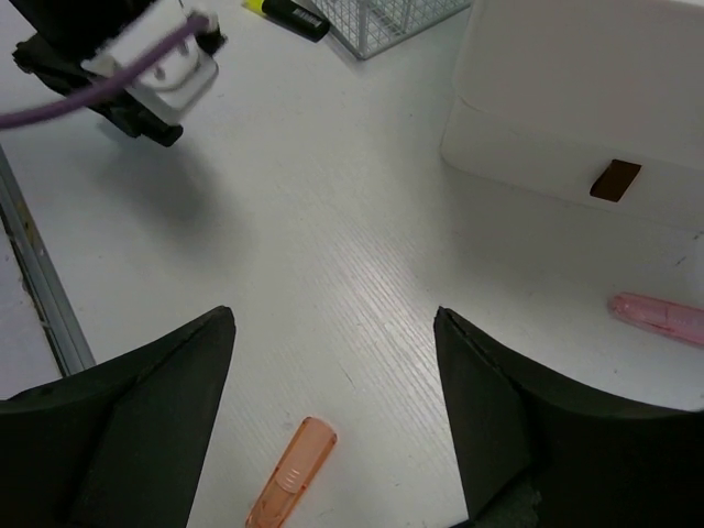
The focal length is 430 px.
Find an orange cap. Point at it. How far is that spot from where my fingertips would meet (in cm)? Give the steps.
Where the fingertips would meet: at (334, 318), depth ≈ 14.9 cm
Orange cap: at (292, 473), depth ≈ 28.6 cm
Ahead = object depth − fingertip depth = 28.6 − 14.9 = 13.7 cm
Right of the fingertips ≈ -3.4 cm
Down from the fingertips ≈ 11.9 cm
Total distance = √(ahead² + right² + down²) = √(13.7² + (-3.4)² + 11.9²) = 18.5 cm
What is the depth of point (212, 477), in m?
0.298
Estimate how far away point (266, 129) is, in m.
0.409
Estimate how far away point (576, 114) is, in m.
0.204
